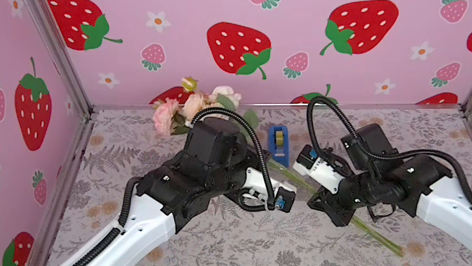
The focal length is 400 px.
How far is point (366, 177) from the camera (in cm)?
66.2
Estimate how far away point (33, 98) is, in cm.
99.8
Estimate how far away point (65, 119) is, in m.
1.19
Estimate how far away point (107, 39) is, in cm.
108.1
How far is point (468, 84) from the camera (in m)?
1.21
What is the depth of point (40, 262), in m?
0.94
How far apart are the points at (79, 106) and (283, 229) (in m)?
0.73
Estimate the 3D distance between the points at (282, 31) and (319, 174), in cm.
51.1
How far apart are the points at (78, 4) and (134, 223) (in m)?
0.73
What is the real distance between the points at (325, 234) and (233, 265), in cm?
23.1
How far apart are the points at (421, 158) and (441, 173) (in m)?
0.04
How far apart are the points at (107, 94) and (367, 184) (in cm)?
86.8
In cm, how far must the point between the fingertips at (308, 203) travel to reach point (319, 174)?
10.7
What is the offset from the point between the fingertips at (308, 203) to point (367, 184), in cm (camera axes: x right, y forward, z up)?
7.7, -15.0, 5.2
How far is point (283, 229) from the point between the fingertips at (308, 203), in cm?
19.5
